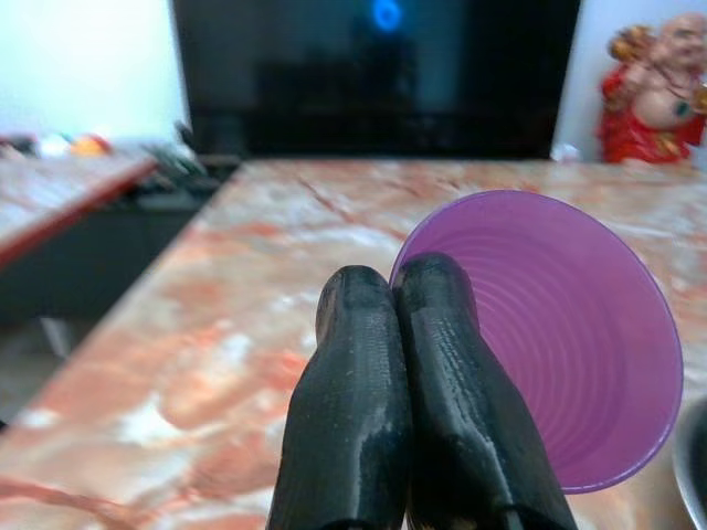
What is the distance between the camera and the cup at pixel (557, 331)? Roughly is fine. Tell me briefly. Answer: 14 centimeters, roughly.
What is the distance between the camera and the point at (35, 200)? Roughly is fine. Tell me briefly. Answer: 63 centimeters, roughly.
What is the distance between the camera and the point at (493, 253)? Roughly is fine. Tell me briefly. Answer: 14 centimeters, roughly.
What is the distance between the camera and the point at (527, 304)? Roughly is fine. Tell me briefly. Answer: 15 centimeters, roughly.
